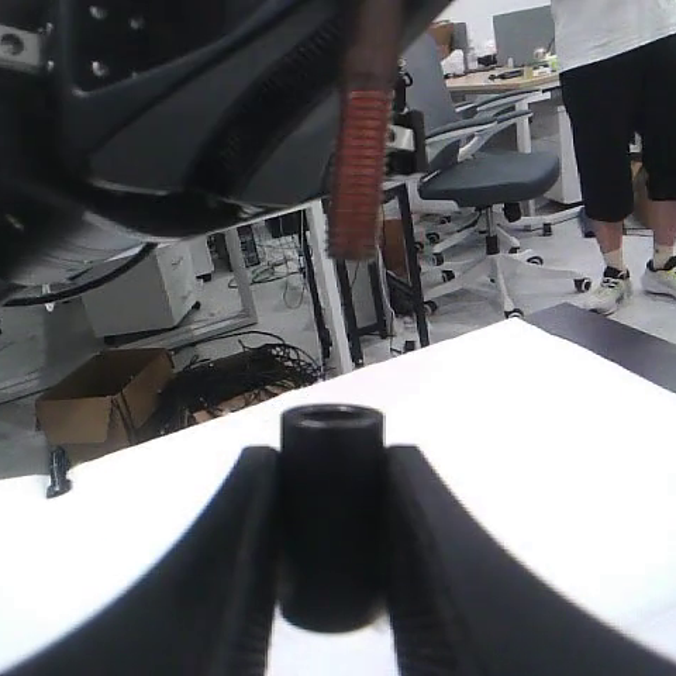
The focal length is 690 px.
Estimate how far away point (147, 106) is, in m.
0.128
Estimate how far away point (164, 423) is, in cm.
194.3
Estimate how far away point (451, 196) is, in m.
2.422
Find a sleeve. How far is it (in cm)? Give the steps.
Location: (333, 523)
Endpoints: (332, 404), (332, 633)
Size in the image = 633 − 404 = 229 px
Real size ≈ 3.4 cm
Depth = focal length × real size ÷ size in the image = 690 × 3.4 ÷ 229 = 10.2 cm
